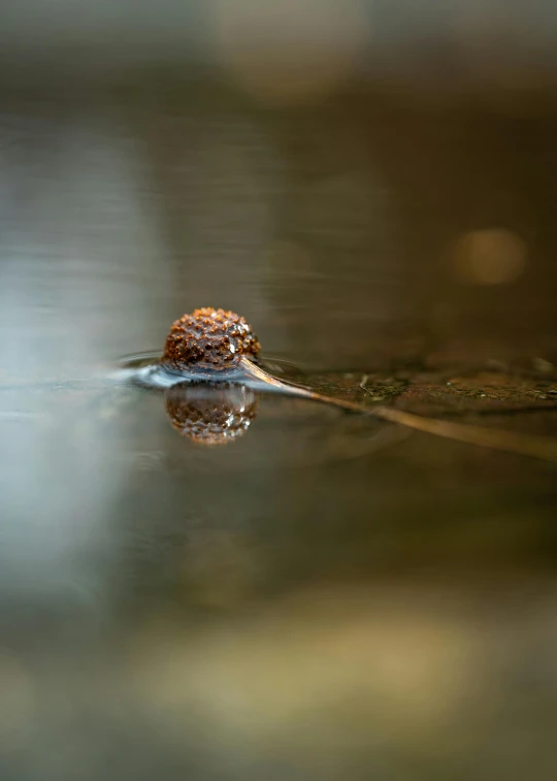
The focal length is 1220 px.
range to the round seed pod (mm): 316
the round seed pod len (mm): 24
